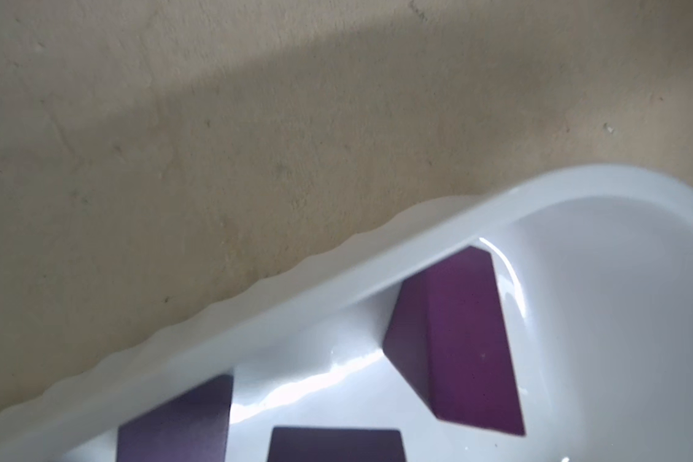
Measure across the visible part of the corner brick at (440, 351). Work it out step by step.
Physical size: about 3.6 cm
Opposite edges: (391, 361), (507, 339)
Apparent size = sqrt((507 - 391)^2 + (361 - 339)^2) = 118 px
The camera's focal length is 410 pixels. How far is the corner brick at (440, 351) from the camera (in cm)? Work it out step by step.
Distance = focal length * physical size / apparent size = 410 * 3.6 / 118 = 12.5 cm
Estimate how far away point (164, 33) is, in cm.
11.3
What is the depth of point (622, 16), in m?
0.14
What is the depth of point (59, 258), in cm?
11.9
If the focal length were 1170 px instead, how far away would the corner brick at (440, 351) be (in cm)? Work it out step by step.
Distance = focal length * physical size / apparent size = 1170 * 3.6 / 118 = 35.7 cm
